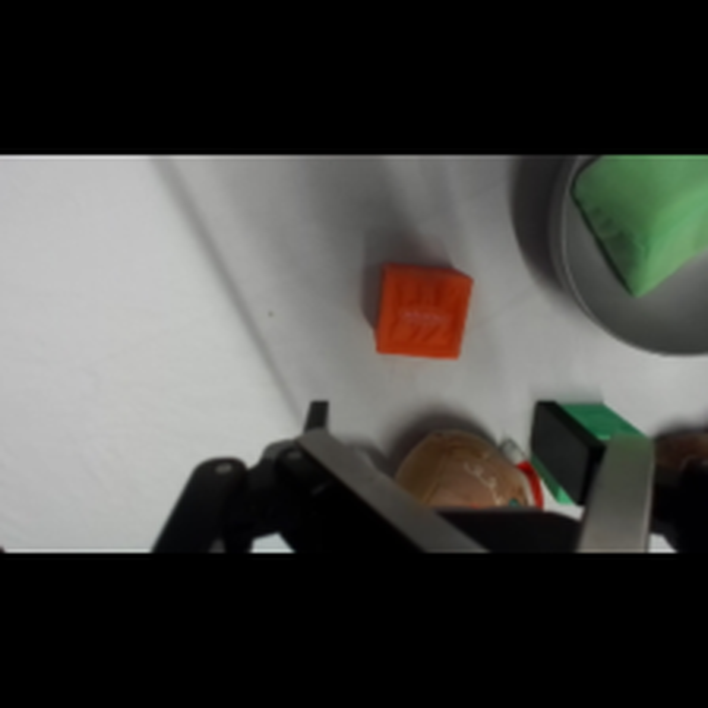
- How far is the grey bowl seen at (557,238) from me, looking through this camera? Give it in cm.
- 23.1 centimeters.
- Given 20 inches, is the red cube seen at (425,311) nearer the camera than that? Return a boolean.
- True
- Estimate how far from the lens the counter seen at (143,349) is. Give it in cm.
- 31.5 centimeters.
